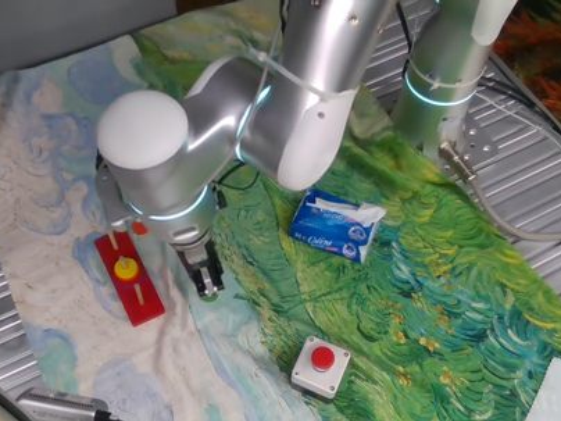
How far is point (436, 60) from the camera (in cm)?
101.3
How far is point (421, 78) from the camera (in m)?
1.062
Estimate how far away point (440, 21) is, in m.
0.969
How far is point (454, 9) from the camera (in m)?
0.926
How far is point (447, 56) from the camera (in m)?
0.997
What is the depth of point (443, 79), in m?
1.037
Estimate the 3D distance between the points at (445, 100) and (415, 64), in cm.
7.9
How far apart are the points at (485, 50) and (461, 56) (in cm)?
3.9
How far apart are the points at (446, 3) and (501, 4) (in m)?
0.079
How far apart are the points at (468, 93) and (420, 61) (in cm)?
10.5
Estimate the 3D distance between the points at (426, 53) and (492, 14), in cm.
13.7
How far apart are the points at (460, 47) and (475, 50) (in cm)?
2.5
